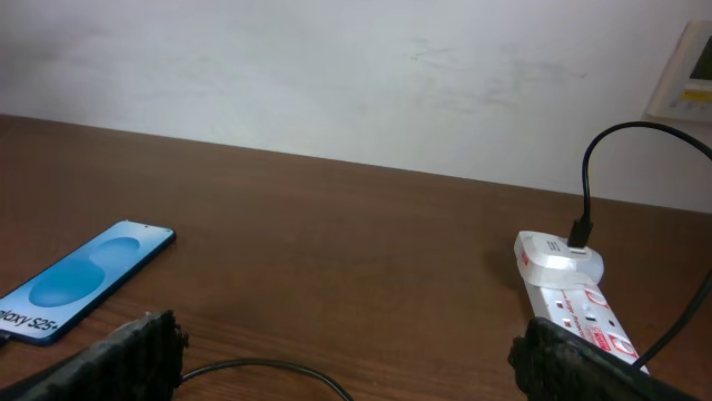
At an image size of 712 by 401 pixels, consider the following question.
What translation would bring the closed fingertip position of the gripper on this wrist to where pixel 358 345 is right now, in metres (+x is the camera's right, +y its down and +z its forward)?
(0.005, 0.087, 0.204)

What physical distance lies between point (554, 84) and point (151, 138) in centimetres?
68.3

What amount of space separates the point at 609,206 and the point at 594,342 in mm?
366

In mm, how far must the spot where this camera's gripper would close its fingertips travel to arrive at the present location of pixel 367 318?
243

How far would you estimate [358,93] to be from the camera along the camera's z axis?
57.7cm

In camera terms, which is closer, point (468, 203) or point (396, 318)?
point (396, 318)

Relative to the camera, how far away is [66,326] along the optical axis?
0.933 ft

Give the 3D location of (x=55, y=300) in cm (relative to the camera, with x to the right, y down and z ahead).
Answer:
(-25.3, 8.6, 30.4)

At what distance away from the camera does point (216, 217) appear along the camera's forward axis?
45.0 cm

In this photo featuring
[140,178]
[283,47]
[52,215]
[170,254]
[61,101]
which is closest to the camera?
[170,254]

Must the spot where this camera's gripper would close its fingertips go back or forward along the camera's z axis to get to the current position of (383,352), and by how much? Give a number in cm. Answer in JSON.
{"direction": "forward", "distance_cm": 20.0}

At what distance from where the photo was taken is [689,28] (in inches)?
17.67

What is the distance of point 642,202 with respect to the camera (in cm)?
58.9

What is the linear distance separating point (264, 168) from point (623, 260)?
51.4 centimetres

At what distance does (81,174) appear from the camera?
1.713ft

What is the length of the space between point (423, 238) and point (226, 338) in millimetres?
252

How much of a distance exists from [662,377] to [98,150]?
778mm

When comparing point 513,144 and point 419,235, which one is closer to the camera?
point 419,235

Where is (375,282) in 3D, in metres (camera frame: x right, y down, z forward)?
(0.023, 0.085, 0.369)

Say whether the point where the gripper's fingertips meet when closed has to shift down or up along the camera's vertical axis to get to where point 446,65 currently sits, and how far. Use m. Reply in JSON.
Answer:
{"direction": "up", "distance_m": 0.233}

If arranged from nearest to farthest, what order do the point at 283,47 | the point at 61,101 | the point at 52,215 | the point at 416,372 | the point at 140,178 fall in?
the point at 416,372, the point at 52,215, the point at 140,178, the point at 283,47, the point at 61,101

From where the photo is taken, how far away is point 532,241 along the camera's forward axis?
1.166ft

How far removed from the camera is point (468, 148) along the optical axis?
588mm

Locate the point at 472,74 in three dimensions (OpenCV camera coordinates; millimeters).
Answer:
(177, -185, 533)

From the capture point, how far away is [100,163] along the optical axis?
1.838 feet

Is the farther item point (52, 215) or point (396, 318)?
point (52, 215)

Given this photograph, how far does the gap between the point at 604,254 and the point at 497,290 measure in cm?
18.1
